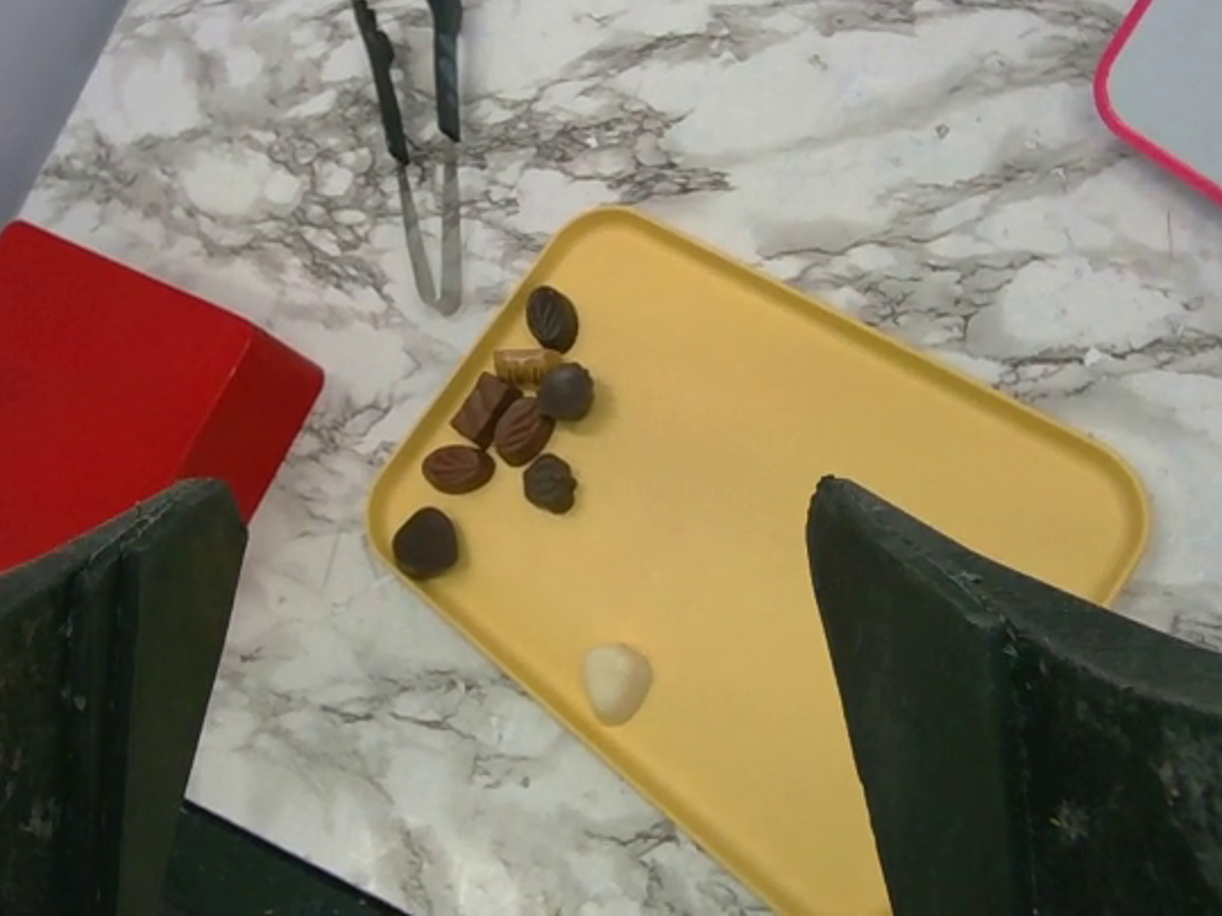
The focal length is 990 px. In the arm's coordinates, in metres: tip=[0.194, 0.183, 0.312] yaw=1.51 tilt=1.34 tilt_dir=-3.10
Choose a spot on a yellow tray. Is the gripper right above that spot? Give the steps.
Yellow tray: pixel (758, 395)
Spot straight below the gripper: (837, 718)
Offset right in the picture ~ -0.018 m
Offset up in the picture ~ 0.143 m
Picture right, in the arm's axes = (cos(yaw), sin(yaw)) = (cos(1.51), sin(1.51)) = (0.061, 0.998)
Picture up, in the arm's axes = (-sin(yaw), cos(yaw)) = (-0.998, 0.061)
Move = offset right * picture right + offset up * picture up = -0.018 * (0.061, 0.998) + 0.143 * (-0.998, 0.061) = (-0.144, -0.009) m
Goal = tip + move = (0.194, 0.183) + (-0.144, -0.009) = (0.050, 0.174) m
Length of the move = sqrt((-0.144)**2 + (-0.009)**2) = 0.144 m
Lined up (within 0.02 m)? 0.144 >= 0.02, so no
